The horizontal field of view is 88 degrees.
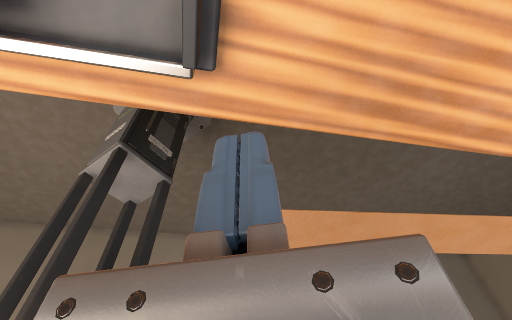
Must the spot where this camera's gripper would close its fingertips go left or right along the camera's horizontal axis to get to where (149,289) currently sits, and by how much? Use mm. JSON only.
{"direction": "left", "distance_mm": 21}

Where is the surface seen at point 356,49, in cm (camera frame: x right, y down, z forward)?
(8.2, -9.0, 21.8)

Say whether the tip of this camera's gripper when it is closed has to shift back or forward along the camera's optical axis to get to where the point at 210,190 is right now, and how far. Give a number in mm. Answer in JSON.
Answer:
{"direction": "back", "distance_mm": 37}

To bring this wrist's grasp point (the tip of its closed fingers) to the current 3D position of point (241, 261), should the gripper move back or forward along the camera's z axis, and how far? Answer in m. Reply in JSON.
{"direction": "back", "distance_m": 0.066}

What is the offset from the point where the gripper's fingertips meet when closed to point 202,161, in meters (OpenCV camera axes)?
(-0.251, 0.005, 1.143)

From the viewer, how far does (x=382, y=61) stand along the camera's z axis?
0.225m

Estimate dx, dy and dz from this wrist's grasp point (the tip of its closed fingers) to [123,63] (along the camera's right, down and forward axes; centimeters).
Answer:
(-9.0, -7.1, 5.9)

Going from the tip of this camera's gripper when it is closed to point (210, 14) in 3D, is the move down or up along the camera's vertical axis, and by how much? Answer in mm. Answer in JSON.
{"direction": "up", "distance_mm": 104}

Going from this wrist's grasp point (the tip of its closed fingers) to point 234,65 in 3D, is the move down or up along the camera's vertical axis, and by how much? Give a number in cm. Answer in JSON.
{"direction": "up", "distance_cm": 8.1}

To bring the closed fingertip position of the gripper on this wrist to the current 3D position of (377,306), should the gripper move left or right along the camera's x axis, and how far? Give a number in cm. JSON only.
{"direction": "right", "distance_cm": 2.9}

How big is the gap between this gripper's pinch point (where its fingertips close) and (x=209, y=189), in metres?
0.040

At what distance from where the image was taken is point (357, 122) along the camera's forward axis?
265 mm

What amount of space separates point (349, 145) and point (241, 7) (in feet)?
3.725

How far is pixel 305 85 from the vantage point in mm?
237

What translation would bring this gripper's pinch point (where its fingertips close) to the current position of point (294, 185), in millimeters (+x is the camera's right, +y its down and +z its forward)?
(207, 132, 1275)

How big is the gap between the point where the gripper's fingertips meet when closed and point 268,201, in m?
0.047

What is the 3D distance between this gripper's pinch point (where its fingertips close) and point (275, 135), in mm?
1066

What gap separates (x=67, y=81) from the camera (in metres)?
0.228

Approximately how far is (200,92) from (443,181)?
5.224ft
